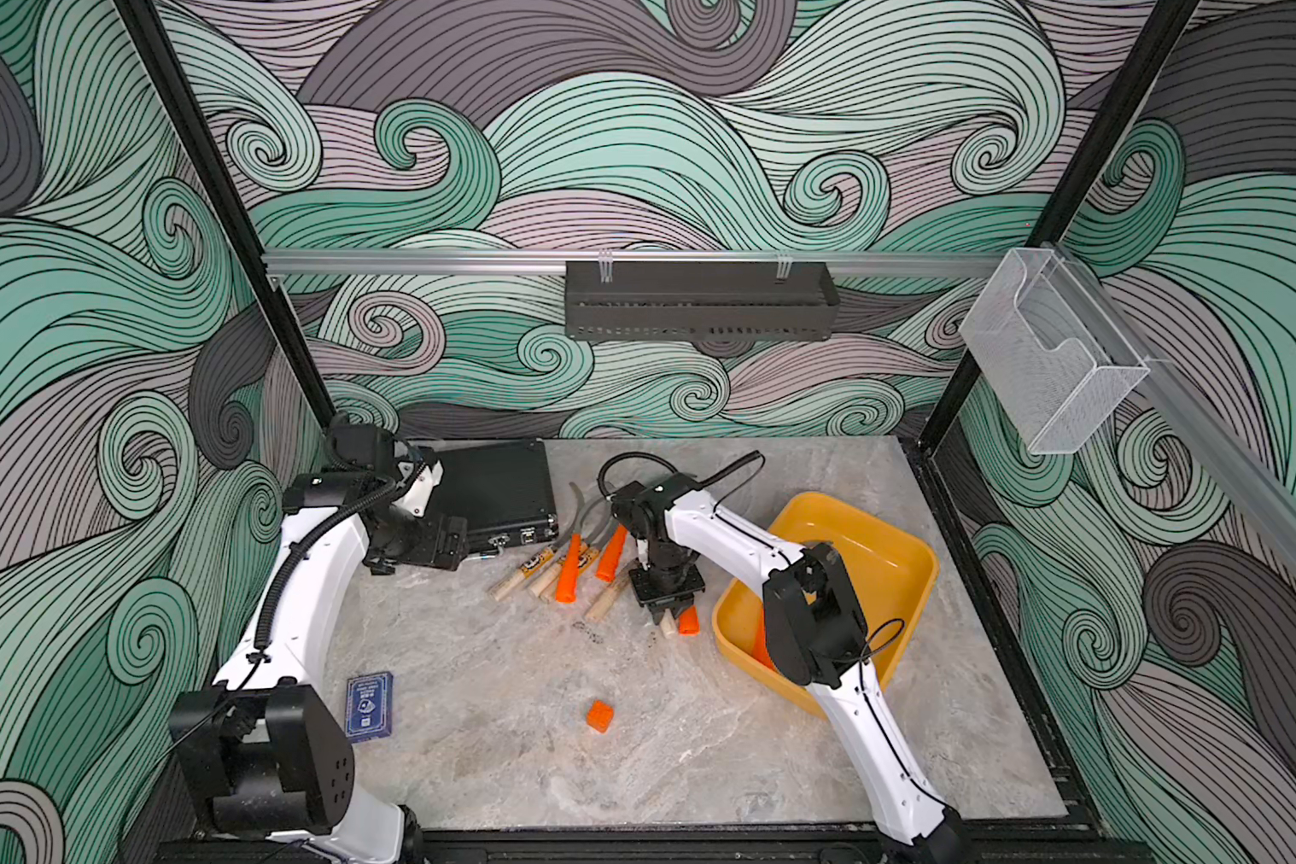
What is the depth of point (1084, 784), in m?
0.870
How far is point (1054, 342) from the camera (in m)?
0.791
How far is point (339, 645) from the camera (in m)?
0.955
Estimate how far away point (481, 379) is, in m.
1.177
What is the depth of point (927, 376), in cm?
117.0
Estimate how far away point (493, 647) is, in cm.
95.5
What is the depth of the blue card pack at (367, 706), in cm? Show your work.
Endpoints: (367, 670), (367, 742)
Real size ≈ 10.0 cm
Size in pixels = 742 - 670 = 72 px
Focal length ≈ 620 px
Depth = focal length * real size / size in pixels = 620 * 10.0 / 72 = 86.1 cm
